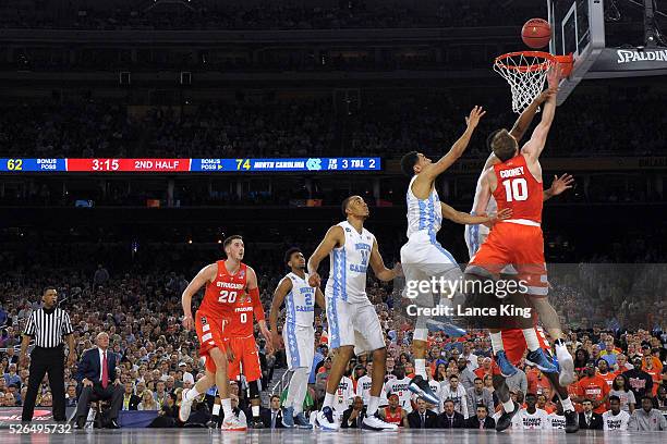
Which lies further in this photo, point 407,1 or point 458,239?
point 407,1

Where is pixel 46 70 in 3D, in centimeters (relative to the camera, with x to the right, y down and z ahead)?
(-1141, -604, 3506)

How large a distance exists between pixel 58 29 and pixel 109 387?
26.5 meters

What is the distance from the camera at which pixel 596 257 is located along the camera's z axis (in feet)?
101

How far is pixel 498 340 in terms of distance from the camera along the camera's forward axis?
8.39 metres

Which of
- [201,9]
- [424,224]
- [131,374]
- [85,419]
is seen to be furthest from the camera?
[201,9]

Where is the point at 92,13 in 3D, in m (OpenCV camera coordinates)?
(-10.43, -9.02, 38.12)

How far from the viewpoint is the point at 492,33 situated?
3519 cm

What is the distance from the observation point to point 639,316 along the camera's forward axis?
18.9 meters

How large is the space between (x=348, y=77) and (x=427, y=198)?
1055 inches

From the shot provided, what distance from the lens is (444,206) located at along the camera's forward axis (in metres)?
9.12

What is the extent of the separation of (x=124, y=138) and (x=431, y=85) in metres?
12.3

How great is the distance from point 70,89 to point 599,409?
99.2ft

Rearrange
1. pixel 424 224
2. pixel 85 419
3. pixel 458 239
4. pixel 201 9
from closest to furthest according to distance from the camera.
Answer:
pixel 424 224 → pixel 85 419 → pixel 458 239 → pixel 201 9

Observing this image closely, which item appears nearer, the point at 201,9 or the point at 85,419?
the point at 85,419

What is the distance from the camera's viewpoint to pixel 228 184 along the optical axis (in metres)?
34.0

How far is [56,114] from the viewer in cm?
3462

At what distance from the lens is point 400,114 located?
34750 millimetres

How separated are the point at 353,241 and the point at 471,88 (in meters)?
28.8

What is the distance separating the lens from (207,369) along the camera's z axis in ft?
32.2

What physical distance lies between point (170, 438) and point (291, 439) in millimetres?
1147

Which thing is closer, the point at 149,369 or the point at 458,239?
the point at 149,369

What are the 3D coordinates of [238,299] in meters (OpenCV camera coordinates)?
(-1.08, 0.88, 10.02)
